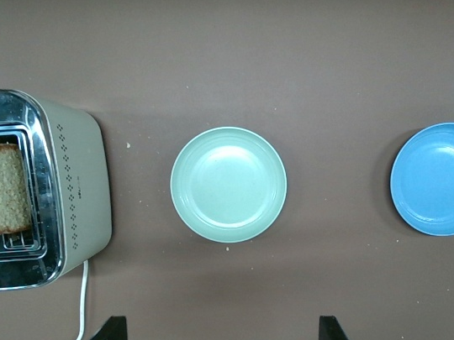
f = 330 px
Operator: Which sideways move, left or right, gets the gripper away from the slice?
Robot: Right.
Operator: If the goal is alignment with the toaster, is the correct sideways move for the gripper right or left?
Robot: Left.
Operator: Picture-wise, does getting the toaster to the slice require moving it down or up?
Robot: Down.
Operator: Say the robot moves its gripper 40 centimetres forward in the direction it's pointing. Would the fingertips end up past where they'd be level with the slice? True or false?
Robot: True.
